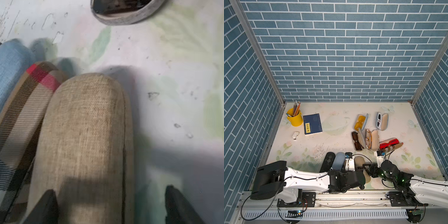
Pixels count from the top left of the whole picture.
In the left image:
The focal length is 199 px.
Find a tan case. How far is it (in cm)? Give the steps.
Location: (86, 134)
Edge pixels: (34, 163), (133, 163)
Apparent span = 133 - 34 = 99 px
Physical span ≈ 5.7 cm
Depth = focal length · physical span / apparent span = 199 · 5.7 / 99 = 11.5 cm
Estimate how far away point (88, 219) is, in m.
0.09
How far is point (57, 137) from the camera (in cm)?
11.1
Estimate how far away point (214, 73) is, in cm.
11.0
